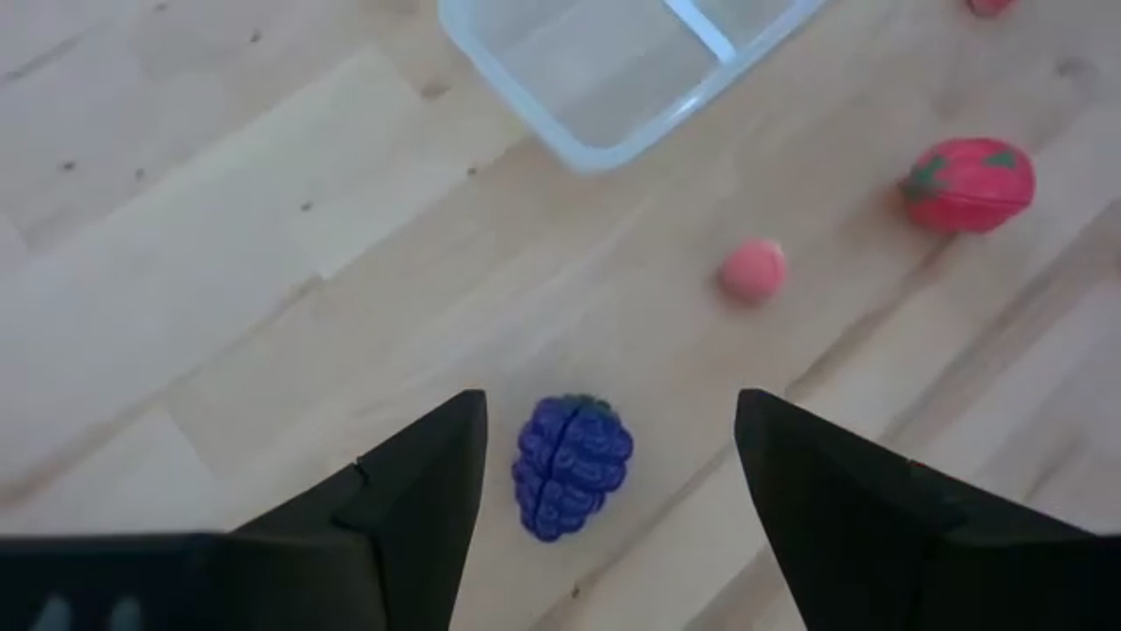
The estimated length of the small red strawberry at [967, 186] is 6.3 centimeters.
